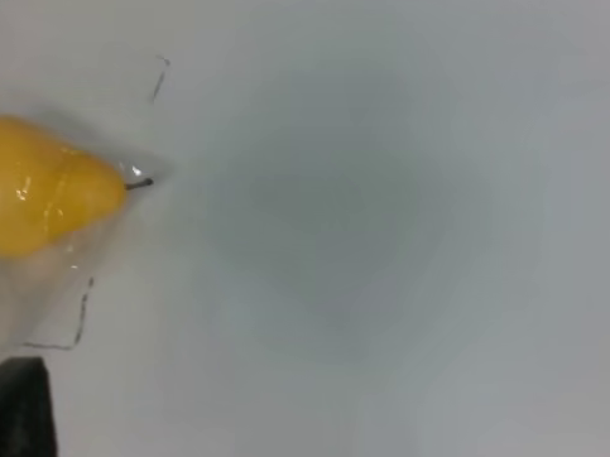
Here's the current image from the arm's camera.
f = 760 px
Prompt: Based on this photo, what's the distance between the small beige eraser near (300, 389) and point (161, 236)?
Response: I can't tell, because I don't see any small beige eraser.

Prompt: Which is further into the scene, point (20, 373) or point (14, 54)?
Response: point (14, 54)

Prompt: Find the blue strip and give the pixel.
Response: I can't spot any blue strip.

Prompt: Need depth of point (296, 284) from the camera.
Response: roughly 44.2 centimetres

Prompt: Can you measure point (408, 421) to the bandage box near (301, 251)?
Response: I don't see any bandage box in this image.

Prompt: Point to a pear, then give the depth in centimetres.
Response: (27, 202), 41.7 centimetres

